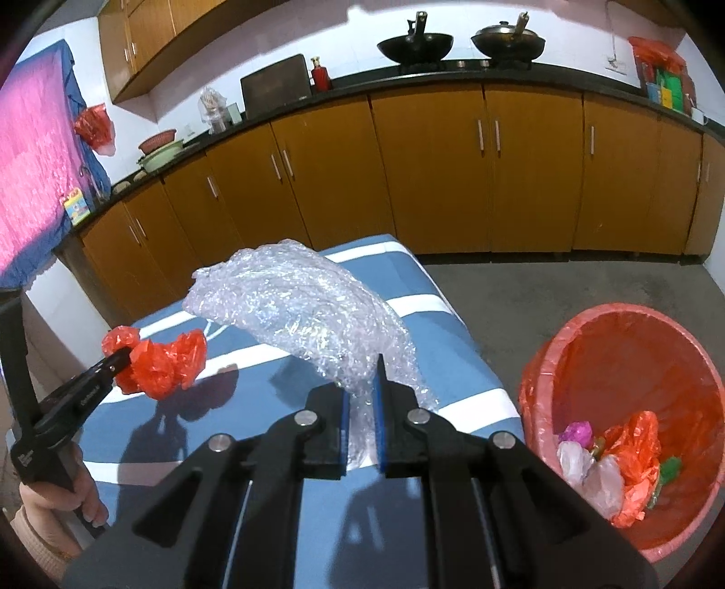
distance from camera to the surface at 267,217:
1.155 m
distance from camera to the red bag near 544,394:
0.172 m
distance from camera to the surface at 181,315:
0.384 m
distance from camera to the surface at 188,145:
1.511 m
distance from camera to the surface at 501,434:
0.067 m
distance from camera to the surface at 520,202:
0.857 m
